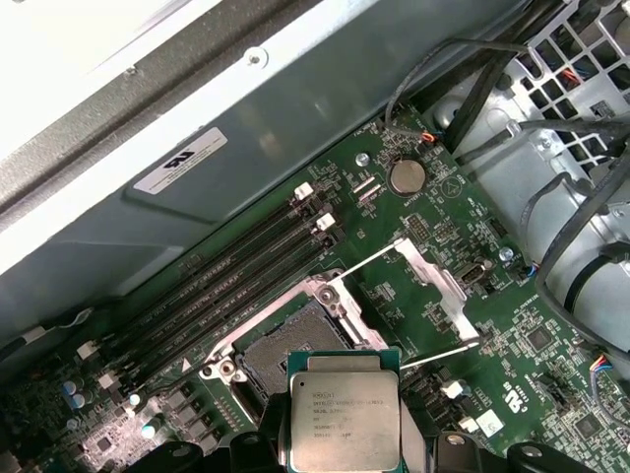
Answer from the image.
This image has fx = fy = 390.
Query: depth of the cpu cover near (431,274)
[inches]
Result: 8.9 in
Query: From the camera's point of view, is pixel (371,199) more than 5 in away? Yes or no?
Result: Yes
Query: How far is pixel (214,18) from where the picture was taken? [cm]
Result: 7.9 cm
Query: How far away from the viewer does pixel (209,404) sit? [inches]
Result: 8.9 in
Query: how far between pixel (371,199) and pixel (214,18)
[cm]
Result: 16.0 cm
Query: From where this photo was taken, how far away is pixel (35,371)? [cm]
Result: 22.6 cm
